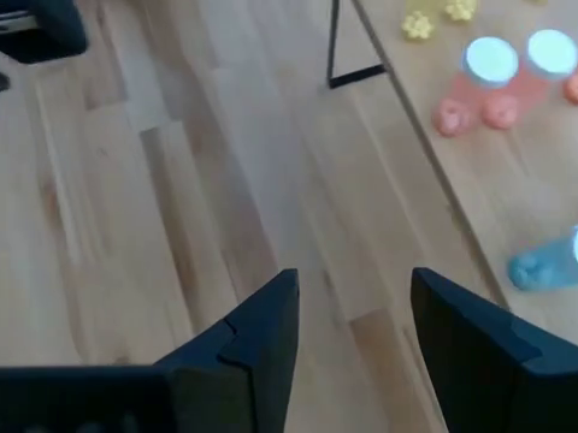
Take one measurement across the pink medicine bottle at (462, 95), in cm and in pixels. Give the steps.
Real size ≈ 6.3 cm
Opposite edges: (436, 128), (507, 42)
Apparent size = √((507 − 436)² + (128 − 42)²) = 112 px
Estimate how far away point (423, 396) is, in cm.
34.1
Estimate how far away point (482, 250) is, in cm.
22.8
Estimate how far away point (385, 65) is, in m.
0.27
